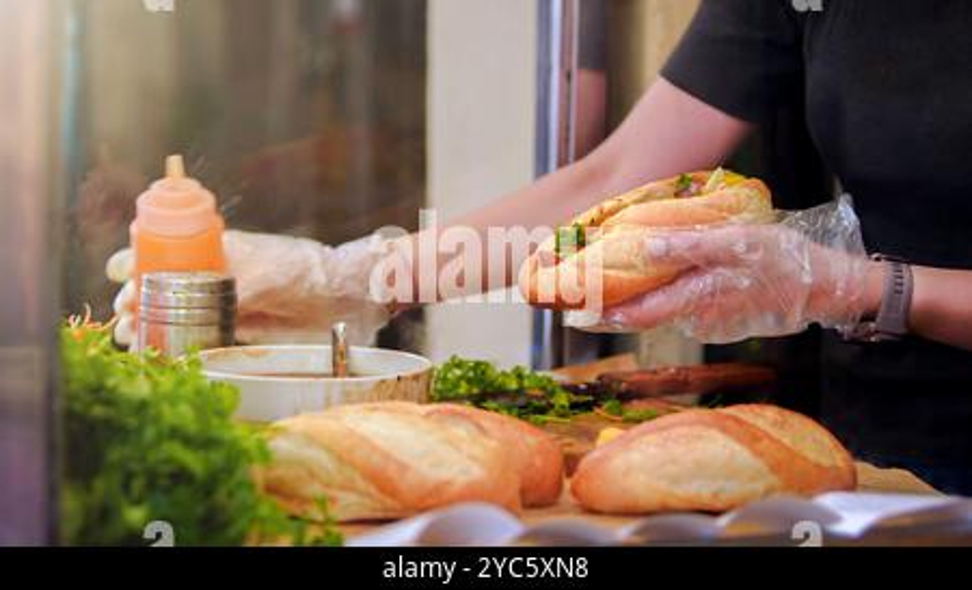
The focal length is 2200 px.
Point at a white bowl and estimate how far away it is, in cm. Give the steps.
Position in the image: (314, 390)
Edge pixels: (204, 372), (430, 377)
Size in pixels = √((430 - 204)² + (377 - 372)²) = 226 px
Actual size ≈ 15.4 cm
Depth = focal length · actual size / size in pixels = 2200 · 15.4 / 226 = 149.9 cm
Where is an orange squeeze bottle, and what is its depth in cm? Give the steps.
Position in the image: (176, 228)
Edge pixels: (137, 316), (180, 156)
Size in pixels = √((180 - 137)² + (316 - 156)²) = 166 px
Actual size ≈ 11.5 cm
Depth = focal length · actual size / size in pixels = 2200 · 11.5 / 166 = 152.4 cm
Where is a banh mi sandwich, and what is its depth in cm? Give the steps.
Position in the image: (625, 232)
Edge pixels: (523, 292), (759, 180)
Size in pixels = √((759 - 523)² + (292 - 180)²) = 261 px
Actual size ≈ 18.0 cm
Depth = focal length · actual size / size in pixels = 2200 · 18.0 / 261 = 151.7 cm
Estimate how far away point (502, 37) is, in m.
1.69
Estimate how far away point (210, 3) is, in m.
1.52
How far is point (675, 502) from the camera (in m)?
1.40
